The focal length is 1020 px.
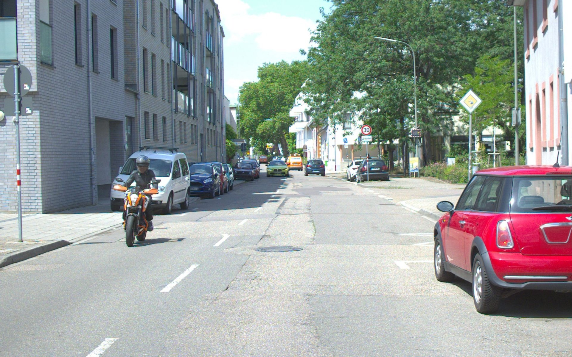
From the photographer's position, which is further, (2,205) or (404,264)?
(2,205)

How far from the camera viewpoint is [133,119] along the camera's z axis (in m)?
40.6

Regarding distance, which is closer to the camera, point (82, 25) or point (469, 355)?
point (469, 355)

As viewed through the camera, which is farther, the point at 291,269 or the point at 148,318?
the point at 291,269

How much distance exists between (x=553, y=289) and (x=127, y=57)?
31.9m

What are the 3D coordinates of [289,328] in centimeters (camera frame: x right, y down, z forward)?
(5, 136, 912)

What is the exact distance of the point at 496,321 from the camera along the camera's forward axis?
9.63 m

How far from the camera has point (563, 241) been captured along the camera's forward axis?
31.4 ft

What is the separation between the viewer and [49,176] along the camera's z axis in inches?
1085

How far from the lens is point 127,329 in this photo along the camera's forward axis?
9.26 metres

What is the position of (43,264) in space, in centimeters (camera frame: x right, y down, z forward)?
(-380, 141, 1612)

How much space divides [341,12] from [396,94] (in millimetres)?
8012

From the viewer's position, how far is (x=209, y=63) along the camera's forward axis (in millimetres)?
72936

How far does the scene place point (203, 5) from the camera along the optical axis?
68.2 metres

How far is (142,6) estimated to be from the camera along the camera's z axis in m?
43.7

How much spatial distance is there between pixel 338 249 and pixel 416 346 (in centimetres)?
851

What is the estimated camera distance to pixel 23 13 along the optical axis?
111 feet

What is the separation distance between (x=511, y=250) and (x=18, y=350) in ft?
14.8

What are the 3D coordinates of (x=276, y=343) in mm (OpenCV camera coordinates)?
(-62, 1378, 8387)

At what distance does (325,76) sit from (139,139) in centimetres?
2669

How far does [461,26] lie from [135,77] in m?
29.9

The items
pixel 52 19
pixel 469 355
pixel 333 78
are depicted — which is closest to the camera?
pixel 469 355

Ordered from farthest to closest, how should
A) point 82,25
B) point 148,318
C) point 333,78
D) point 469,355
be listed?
point 333,78
point 82,25
point 148,318
point 469,355
